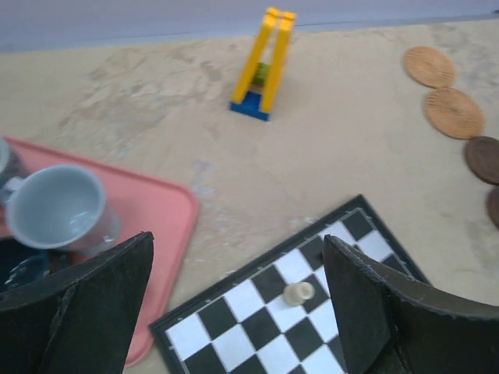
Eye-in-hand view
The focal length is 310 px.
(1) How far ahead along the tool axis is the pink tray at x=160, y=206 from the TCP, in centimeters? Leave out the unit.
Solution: 16.9
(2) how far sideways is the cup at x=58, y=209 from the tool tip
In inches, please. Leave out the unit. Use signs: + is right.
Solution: -8.2
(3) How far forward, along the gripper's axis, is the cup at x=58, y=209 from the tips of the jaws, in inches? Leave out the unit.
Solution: 5.0
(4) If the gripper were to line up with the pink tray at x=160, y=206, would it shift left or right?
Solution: left
